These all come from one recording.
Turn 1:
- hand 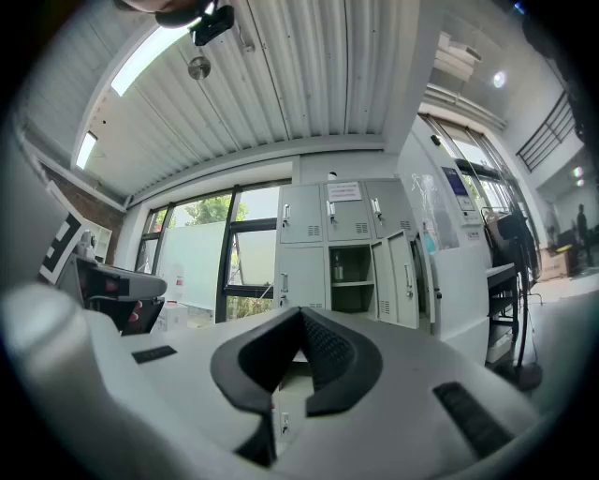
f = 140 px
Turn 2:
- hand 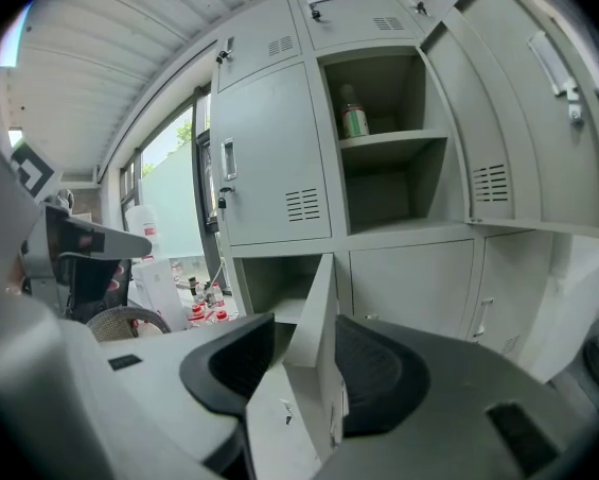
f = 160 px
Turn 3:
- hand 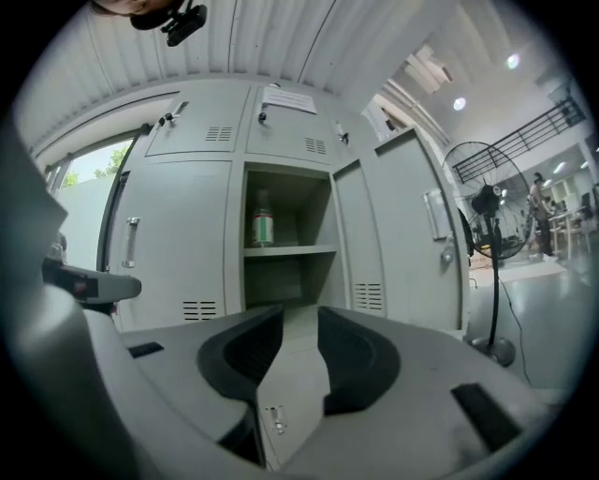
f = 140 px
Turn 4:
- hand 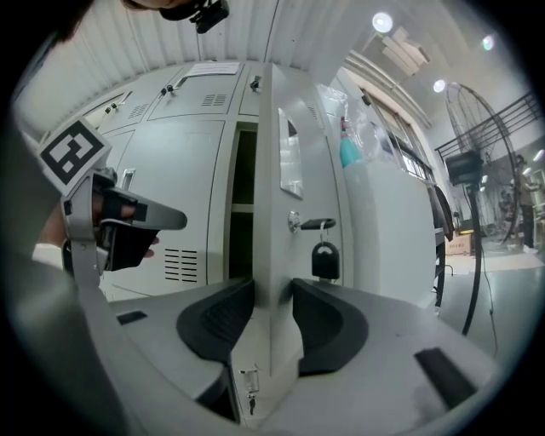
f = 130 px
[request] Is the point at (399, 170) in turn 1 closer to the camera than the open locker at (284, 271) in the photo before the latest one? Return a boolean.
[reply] False
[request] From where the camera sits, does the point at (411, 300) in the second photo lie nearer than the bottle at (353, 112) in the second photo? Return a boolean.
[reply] True
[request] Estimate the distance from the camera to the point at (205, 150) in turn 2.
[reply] ~1.32 m.
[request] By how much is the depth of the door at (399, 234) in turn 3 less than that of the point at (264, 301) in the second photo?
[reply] 0.27 m.
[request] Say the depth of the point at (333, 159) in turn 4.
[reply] ~0.31 m.
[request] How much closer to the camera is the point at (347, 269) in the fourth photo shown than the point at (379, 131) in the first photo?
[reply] 1.21 m.
